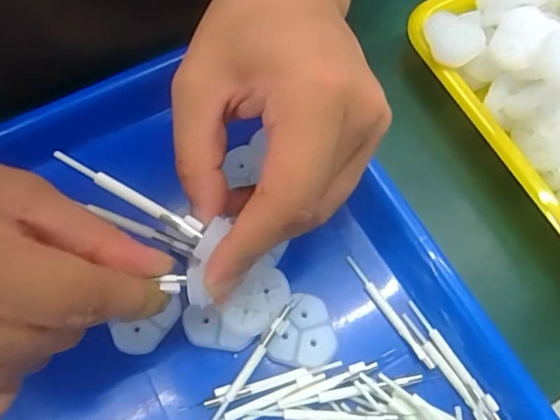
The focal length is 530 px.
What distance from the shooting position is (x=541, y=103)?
0.953 feet

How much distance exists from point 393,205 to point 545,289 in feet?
0.33

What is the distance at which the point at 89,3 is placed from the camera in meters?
0.29

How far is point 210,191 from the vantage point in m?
0.22

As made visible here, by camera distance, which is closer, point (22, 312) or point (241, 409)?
point (22, 312)

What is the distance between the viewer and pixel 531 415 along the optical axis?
244mm

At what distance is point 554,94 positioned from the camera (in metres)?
0.29

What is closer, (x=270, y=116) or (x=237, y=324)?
(x=270, y=116)

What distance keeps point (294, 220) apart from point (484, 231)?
0.17m

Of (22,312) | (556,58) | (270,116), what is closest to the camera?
(22,312)

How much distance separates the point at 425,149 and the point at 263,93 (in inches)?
6.68

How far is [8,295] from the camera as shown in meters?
0.16

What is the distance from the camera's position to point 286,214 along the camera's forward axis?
7.37 inches

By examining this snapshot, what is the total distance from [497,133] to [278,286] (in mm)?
152

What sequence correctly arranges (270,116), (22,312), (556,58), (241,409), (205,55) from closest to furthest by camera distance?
(22,312) < (270,116) < (205,55) < (241,409) < (556,58)

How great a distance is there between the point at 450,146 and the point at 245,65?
0.17 metres

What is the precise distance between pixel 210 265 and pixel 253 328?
6.9cm

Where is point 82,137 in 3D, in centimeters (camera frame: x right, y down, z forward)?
(-11.6, -4.2, 31.1)

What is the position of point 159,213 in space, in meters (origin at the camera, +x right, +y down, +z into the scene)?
(-0.049, 0.001, 0.214)

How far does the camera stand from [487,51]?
1.036 feet

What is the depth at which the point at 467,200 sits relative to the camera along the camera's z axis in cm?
31.9

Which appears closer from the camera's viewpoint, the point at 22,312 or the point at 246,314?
the point at 22,312

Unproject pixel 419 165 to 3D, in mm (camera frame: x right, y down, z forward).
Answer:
(88, -28, 336)
